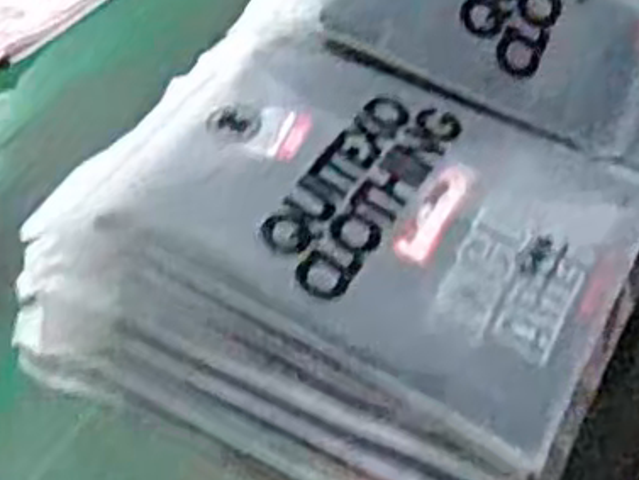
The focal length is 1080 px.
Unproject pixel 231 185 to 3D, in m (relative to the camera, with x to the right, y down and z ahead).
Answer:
(-0.055, -0.034, 0.672)

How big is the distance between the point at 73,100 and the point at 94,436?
42.8cm

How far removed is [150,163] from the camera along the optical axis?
695 millimetres

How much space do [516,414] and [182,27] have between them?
0.656 meters

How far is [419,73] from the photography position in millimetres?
775

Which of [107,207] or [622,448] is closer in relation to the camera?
[107,207]

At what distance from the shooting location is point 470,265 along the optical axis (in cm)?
65.9

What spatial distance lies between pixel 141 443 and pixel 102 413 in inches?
1.42

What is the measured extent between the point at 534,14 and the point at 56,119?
0.467m

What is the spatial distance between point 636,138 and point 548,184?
3.51 inches

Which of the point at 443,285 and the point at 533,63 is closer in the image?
the point at 443,285

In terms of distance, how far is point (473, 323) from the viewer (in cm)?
63.4

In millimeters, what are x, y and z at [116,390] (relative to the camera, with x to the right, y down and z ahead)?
(-139, 103, 735)

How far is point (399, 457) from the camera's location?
2.102ft

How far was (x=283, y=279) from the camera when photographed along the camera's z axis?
2.077 feet

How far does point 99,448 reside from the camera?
0.705 metres

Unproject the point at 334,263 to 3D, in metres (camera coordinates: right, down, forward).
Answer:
(0.009, 0.014, 0.647)

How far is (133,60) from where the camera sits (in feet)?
3.555

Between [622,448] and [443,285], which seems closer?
[443,285]

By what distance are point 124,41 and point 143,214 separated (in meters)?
0.500

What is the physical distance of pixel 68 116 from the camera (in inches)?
40.06
